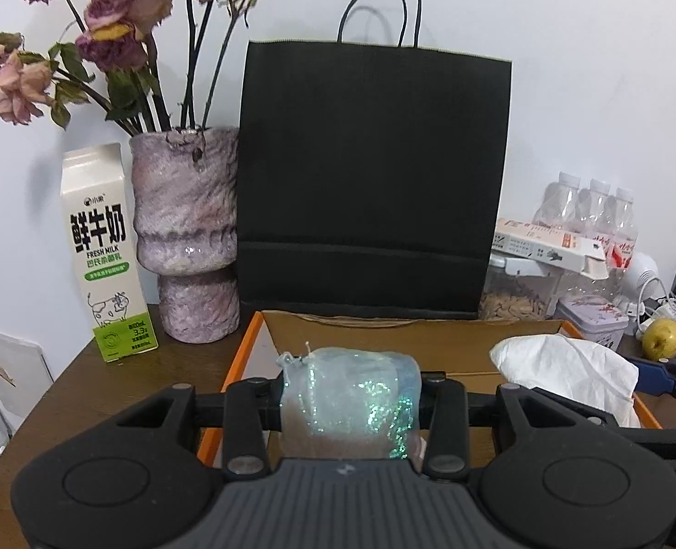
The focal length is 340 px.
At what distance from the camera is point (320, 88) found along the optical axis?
0.28m

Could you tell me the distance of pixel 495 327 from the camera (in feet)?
1.04

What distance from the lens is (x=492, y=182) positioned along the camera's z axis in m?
0.29

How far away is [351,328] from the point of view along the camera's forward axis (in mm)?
321

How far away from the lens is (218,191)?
0.32 meters

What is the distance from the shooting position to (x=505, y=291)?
1.197 ft

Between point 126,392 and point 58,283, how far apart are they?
0.37 m

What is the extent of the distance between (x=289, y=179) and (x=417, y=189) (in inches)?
4.68

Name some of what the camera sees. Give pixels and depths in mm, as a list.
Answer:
- black paper bag [372, 181]: 306 mm
- open cardboard box [408, 337]: 324 mm
- small glittery sheer pouch [349, 401]: 96 mm
- milk carton [103, 255]: 289 mm

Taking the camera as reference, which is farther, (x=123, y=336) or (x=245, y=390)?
(x=123, y=336)

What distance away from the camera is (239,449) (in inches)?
2.54

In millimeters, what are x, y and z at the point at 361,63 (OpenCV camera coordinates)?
(20, -191, 268)

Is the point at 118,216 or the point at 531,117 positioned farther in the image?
the point at 531,117

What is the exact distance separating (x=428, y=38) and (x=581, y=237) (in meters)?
0.31

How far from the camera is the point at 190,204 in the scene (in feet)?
0.99

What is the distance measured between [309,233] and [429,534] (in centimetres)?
29.9

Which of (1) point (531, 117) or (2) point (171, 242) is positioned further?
(1) point (531, 117)

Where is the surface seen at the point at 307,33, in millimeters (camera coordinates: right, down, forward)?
(-39, -291, 341)
